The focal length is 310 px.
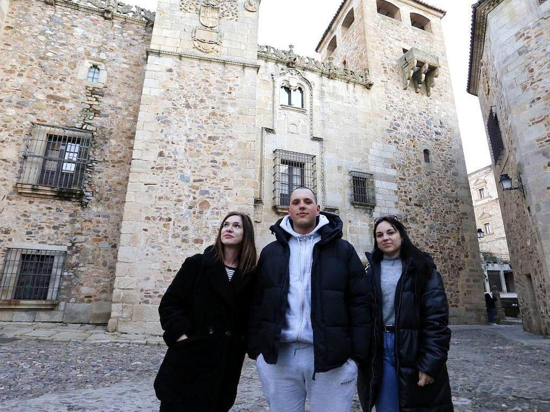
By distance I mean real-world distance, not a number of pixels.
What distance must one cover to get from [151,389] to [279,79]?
9683 millimetres

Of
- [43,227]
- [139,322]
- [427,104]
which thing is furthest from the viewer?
[427,104]

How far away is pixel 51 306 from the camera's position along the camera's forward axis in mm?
7140

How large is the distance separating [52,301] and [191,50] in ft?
23.0

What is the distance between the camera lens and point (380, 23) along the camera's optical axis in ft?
42.5

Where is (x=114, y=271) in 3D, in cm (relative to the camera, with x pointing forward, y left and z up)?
(768, 385, -158)

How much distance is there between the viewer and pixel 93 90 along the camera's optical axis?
28.9 feet

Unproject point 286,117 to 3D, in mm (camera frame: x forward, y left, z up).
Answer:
(10274, -395, 2905)

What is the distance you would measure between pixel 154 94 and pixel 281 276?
24.5 ft

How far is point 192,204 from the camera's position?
7320 mm

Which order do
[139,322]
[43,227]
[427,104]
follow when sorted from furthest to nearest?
[427,104], [43,227], [139,322]

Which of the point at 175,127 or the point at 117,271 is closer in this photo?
the point at 117,271

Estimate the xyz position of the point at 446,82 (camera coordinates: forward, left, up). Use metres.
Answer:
(13.25, -7.38, 5.32)

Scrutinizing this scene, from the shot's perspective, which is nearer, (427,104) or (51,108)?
(51,108)

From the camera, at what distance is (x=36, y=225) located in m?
7.50

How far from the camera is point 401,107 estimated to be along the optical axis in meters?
12.1

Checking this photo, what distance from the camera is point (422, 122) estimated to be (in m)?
12.1

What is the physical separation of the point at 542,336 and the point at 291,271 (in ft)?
26.7

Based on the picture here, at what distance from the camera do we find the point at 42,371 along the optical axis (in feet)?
12.0

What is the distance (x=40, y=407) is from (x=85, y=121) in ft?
25.4

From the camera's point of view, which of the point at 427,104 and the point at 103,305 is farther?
the point at 427,104

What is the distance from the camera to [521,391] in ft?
10.2

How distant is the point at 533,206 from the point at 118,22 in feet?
40.0
